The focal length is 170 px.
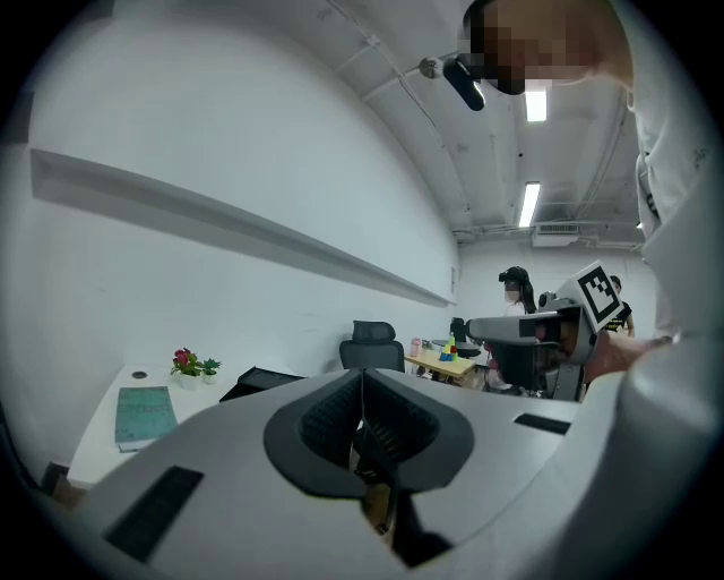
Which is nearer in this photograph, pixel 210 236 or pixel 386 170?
pixel 210 236

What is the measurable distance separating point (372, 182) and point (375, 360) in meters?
1.354

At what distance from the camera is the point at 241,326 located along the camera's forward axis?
71.0 cm

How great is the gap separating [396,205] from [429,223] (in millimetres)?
1035

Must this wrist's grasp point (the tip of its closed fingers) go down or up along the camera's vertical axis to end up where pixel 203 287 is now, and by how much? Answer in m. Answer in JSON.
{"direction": "up", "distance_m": 0.053}

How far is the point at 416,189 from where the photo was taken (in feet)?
6.653

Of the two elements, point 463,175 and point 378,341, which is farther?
point 463,175

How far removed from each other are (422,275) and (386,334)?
113.2cm

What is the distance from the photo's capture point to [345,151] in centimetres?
100.8

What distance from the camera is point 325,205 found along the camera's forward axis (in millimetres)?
899

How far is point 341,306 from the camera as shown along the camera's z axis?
48.08 inches

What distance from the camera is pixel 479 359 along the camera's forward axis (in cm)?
351.3

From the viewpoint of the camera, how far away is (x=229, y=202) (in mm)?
523

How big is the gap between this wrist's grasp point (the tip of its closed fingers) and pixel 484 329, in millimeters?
140

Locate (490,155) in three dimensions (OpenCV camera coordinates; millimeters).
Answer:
(1832, -1869, 1719)

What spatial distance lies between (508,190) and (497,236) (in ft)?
6.045

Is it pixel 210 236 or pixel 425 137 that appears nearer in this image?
pixel 210 236

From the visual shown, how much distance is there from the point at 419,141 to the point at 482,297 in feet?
12.842

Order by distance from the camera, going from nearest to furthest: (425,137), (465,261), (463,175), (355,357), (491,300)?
(355,357), (425,137), (463,175), (491,300), (465,261)

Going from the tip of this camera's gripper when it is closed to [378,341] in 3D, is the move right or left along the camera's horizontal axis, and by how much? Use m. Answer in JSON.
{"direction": "right", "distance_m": 0.114}

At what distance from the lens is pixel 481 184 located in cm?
230.6

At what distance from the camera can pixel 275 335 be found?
84.8cm

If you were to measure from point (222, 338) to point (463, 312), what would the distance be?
4.851 metres

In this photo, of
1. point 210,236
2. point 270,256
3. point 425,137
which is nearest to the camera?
point 210,236

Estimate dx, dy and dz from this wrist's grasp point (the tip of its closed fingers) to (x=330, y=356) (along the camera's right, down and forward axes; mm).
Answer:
(-225, 439, 1046)

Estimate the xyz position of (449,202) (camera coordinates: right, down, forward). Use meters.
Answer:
(1.638, -1.579, 2.779)

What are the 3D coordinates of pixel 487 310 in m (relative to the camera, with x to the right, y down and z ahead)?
(3.230, 0.615, 3.802)
